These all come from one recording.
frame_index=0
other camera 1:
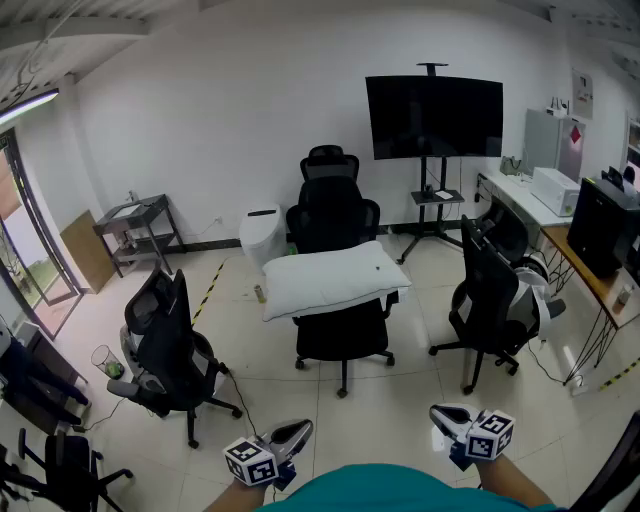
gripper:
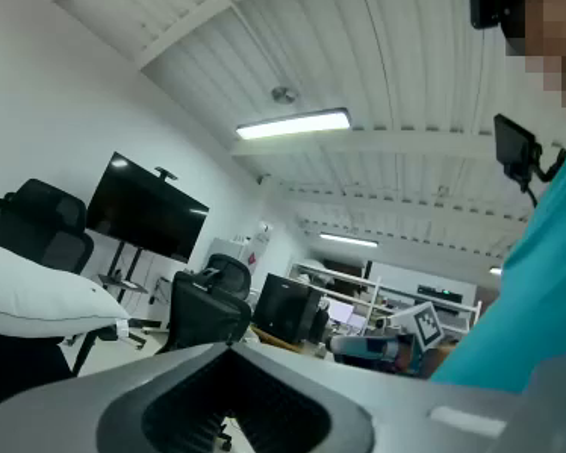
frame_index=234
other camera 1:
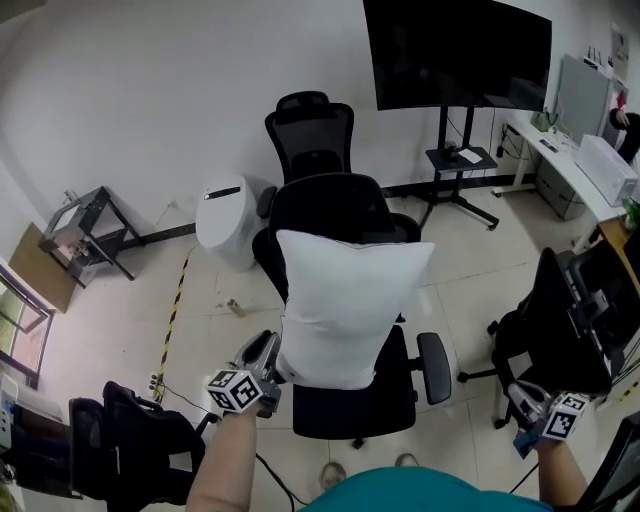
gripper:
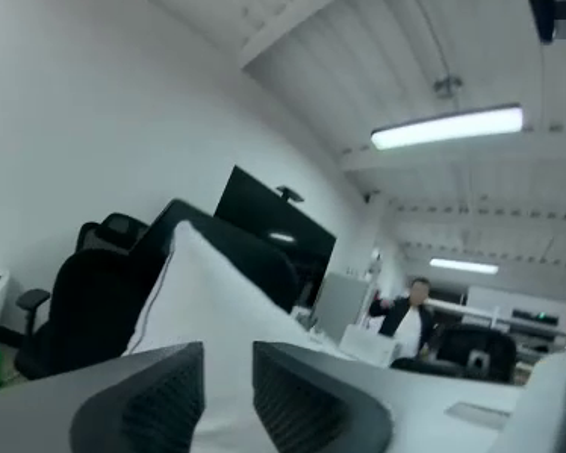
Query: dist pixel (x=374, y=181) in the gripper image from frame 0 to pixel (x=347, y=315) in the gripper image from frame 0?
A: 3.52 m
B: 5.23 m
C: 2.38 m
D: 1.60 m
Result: C
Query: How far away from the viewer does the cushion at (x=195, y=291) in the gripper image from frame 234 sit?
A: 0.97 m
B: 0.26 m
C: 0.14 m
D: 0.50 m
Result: B
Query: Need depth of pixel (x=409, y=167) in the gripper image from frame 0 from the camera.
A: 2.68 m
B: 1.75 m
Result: A
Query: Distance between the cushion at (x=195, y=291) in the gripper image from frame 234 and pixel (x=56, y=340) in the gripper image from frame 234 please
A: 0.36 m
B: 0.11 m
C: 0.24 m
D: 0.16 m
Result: C
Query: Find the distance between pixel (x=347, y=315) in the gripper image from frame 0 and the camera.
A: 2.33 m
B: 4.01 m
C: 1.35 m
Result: B
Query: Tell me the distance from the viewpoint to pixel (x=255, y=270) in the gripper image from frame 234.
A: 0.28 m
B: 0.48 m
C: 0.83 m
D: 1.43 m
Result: B
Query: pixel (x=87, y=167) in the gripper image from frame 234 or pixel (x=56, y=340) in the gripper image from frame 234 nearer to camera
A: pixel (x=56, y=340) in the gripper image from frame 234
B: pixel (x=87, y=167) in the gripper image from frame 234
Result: A
